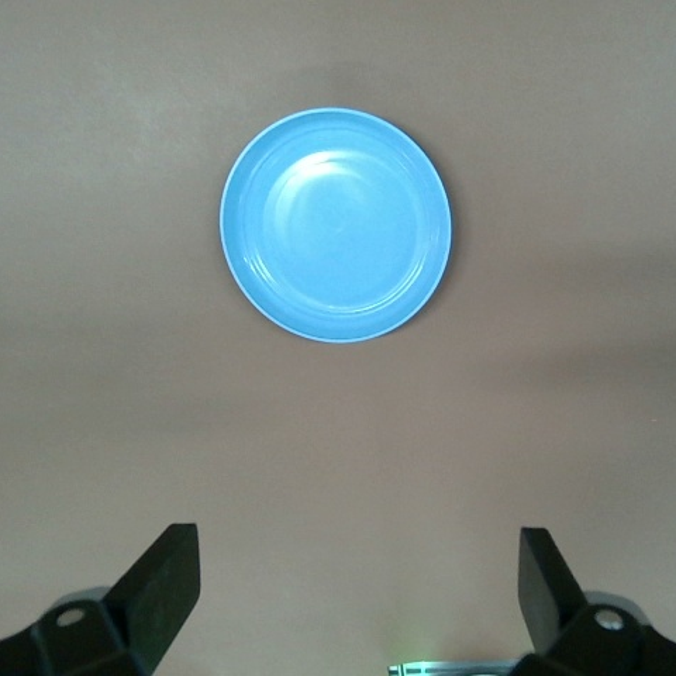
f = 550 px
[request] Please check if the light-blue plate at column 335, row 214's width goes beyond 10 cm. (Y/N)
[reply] Y
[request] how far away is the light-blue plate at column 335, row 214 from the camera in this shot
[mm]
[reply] 480
